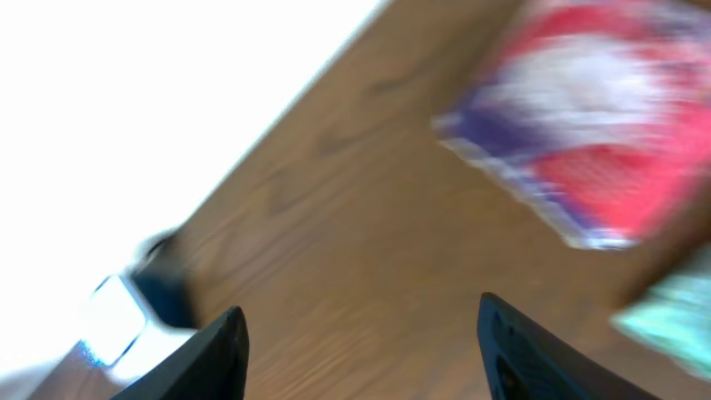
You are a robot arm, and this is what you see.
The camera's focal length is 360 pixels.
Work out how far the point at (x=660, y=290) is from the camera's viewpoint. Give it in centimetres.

20.9

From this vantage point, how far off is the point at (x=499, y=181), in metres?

0.270

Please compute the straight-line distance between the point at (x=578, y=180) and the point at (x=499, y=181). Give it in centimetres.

7.9

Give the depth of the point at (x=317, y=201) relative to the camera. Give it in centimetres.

36.8

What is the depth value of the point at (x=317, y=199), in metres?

0.369

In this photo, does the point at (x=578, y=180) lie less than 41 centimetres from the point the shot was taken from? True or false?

True

